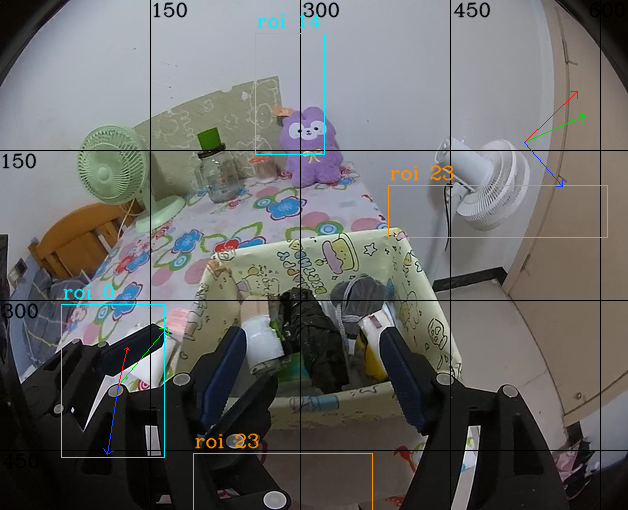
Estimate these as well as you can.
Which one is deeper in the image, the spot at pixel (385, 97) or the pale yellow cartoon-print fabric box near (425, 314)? The spot at pixel (385, 97).
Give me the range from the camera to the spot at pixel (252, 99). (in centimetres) Approximately 51.4 centimeters.
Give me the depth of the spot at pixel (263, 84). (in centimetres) Approximately 49.0 centimeters.
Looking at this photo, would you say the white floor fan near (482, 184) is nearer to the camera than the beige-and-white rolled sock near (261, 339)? No.
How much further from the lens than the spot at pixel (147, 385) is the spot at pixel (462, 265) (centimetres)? Approximately 81.5 centimeters.
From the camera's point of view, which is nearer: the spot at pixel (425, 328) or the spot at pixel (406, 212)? The spot at pixel (425, 328).
